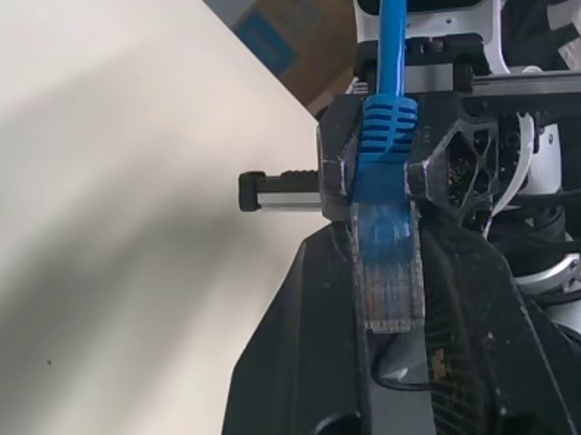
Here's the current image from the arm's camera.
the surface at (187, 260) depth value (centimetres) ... 31.1
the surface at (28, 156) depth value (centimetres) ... 27.4
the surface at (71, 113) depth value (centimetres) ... 31.9
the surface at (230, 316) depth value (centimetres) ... 30.8
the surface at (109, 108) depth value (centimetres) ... 35.2
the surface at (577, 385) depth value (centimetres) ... 6.0
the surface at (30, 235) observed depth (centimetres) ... 24.7
